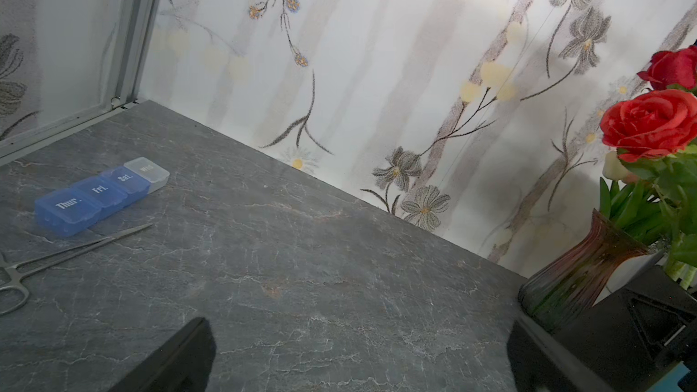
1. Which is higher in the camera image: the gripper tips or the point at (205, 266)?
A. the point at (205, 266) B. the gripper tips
A
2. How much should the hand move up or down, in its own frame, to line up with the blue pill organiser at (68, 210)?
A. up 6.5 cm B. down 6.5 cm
B
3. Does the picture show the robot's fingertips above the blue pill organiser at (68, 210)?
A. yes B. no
B
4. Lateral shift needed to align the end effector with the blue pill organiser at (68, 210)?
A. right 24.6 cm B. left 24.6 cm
B
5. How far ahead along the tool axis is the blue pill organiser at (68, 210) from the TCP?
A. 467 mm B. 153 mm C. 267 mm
B
